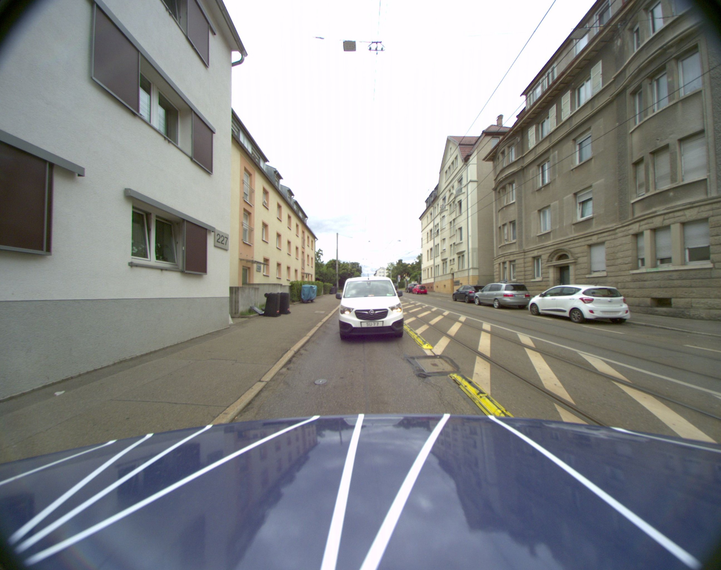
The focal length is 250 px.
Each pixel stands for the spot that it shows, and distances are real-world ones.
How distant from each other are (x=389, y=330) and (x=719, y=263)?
38.9ft

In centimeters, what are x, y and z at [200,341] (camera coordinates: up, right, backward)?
(-142, -426, -667)

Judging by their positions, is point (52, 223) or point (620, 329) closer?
point (52, 223)

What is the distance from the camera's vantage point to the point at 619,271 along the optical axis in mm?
12112

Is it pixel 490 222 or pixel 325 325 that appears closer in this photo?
pixel 325 325

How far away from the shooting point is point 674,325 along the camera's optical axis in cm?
856

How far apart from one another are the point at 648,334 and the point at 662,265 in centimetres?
481

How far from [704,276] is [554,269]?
292 inches

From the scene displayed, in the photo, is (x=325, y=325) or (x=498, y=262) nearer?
(x=325, y=325)

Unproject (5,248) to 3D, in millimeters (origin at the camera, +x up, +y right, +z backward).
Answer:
(464, -4226, -3003)

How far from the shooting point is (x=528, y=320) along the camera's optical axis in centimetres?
1065

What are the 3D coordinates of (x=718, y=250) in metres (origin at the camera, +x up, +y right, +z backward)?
(1.26, 12.22, -8.67)

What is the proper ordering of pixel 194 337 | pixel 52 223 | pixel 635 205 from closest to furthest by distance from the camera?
pixel 52 223
pixel 194 337
pixel 635 205

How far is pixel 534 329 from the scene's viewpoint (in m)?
8.49

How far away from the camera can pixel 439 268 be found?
40238mm

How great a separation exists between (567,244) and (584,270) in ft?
6.88

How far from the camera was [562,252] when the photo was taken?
51.7ft

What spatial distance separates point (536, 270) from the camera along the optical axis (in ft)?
60.8

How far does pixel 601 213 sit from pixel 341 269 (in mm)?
37176

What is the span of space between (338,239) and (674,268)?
41.4m

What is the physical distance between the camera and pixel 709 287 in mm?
8867

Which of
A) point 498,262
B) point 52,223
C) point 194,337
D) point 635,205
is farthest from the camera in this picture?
point 498,262

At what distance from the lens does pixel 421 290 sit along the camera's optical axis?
127 ft
